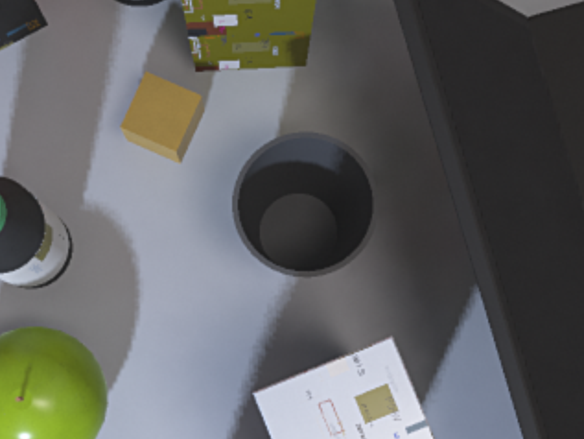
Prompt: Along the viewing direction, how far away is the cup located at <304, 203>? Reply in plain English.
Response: Looks like 70.4 cm.

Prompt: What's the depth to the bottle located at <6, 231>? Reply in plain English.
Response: Roughly 56.8 cm from the viewpoint.

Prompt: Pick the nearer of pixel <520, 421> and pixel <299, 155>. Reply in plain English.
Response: Should be pixel <520, 421>.

